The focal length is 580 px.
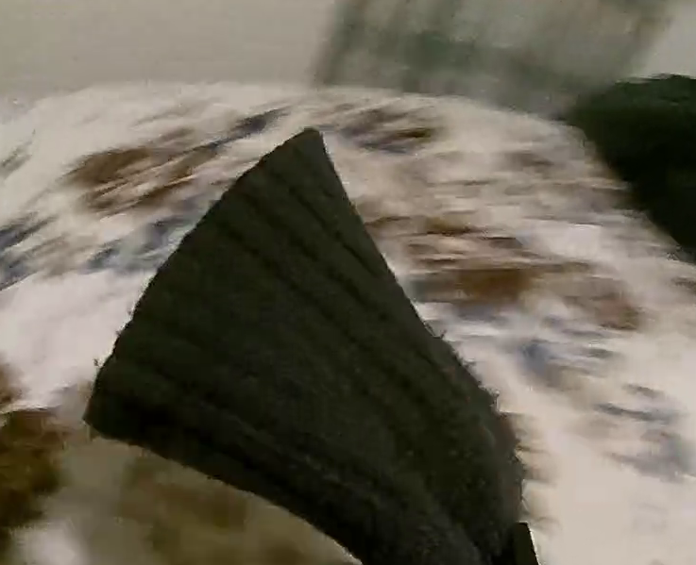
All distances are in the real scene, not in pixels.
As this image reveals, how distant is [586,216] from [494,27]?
2.135 feet

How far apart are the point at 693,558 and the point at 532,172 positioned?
0.608m

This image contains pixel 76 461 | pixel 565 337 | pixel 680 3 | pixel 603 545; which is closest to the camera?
pixel 76 461

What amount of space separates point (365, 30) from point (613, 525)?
976mm

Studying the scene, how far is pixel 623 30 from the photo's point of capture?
137.1 cm

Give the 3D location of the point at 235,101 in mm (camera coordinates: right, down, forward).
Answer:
(-144, -227, 691)

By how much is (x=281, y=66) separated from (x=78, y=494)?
97.7 cm

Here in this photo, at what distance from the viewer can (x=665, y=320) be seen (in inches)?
23.36

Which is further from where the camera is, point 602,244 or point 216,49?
point 216,49

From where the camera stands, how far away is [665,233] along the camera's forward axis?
32.76 inches

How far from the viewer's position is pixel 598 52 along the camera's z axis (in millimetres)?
1388

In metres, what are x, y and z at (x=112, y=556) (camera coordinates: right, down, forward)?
(-0.118, 0.123, 0.239)

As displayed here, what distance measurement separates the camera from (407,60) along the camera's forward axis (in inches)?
44.23

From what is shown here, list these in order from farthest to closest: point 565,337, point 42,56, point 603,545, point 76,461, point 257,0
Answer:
1. point 257,0
2. point 42,56
3. point 565,337
4. point 603,545
5. point 76,461

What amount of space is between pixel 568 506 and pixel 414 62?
3.278ft

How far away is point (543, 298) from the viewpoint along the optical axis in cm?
53.2

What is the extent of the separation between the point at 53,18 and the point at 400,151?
618 millimetres

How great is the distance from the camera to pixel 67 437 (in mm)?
282

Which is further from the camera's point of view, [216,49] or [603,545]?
[216,49]

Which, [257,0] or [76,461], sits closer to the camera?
[76,461]

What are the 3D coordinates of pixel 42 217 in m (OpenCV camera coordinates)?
(-0.245, -0.061, 0.417)

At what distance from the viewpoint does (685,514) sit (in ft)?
1.181

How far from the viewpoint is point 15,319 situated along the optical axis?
332 mm
